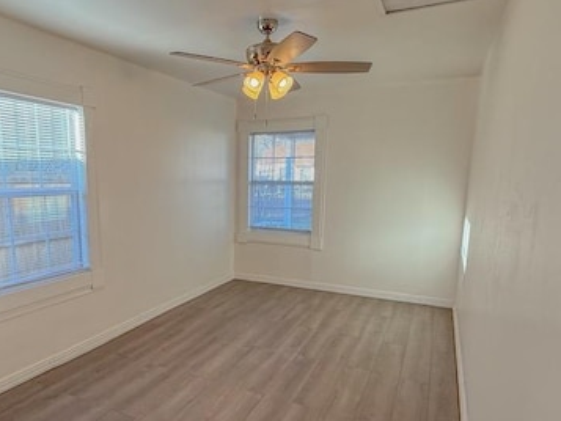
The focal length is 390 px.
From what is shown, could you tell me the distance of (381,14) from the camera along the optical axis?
258 cm

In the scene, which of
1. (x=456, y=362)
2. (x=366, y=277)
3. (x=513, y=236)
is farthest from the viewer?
(x=366, y=277)

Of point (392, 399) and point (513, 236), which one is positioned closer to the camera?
point (513, 236)

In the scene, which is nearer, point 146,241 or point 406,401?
point 406,401

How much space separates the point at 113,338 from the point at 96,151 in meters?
1.61

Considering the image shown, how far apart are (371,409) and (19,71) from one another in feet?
10.2

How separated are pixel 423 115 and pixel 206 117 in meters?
2.33

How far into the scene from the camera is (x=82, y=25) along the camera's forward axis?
252 centimetres

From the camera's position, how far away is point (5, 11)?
2.27 m

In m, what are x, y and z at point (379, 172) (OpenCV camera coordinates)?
(1.06, -0.40, 4.60)

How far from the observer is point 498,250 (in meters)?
1.80

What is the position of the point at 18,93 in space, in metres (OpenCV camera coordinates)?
(-1.70, -0.74, 2.39)

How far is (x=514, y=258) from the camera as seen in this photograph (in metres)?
1.45

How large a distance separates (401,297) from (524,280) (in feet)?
11.4

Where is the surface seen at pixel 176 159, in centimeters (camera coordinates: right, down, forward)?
(-111, -51, 400)

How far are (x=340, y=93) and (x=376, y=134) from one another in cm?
62

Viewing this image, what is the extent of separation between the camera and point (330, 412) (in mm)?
2334

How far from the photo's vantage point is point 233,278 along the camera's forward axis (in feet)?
17.3

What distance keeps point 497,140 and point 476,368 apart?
1.21 meters

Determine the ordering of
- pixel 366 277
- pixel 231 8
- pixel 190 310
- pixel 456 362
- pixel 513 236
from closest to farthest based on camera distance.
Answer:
pixel 513 236, pixel 231 8, pixel 456 362, pixel 190 310, pixel 366 277

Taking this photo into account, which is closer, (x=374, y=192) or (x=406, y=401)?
(x=406, y=401)

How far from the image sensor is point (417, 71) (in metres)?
4.04

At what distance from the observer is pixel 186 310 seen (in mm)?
3993
